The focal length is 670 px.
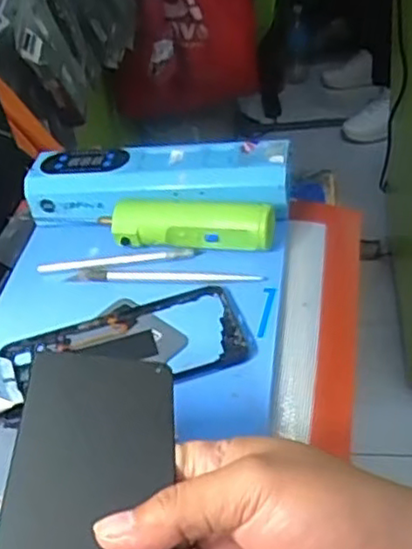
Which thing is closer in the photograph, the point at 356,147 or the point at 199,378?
the point at 199,378

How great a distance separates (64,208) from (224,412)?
0.775 feet

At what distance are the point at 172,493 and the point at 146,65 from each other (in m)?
1.26

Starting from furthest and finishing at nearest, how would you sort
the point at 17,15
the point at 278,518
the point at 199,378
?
the point at 17,15 > the point at 199,378 > the point at 278,518

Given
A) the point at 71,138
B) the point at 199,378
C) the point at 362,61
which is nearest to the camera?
the point at 199,378

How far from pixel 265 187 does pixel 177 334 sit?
0.14m

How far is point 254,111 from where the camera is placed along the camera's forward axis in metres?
2.28

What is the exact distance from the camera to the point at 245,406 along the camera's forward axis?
16.01 inches

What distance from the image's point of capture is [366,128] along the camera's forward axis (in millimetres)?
2126

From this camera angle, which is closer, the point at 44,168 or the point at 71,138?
the point at 44,168

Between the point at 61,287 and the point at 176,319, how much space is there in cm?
10.0

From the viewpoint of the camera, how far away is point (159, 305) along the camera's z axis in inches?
18.56

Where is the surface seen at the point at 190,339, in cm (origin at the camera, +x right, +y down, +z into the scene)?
(-1.0, 4.3, 44.3)

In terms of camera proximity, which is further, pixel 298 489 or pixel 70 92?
pixel 70 92

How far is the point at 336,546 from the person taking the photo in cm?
23.6

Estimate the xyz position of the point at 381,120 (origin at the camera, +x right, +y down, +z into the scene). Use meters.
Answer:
(0.540, -0.471, 2.120)

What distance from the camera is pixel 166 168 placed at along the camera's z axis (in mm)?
525

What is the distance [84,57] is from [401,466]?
901 millimetres

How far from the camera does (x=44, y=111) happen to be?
0.84 meters

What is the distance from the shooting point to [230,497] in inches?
9.71

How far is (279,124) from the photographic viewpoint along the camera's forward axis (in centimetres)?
228.7

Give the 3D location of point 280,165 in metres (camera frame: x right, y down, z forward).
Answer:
(0.055, -0.080, 0.503)

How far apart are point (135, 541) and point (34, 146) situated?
621mm
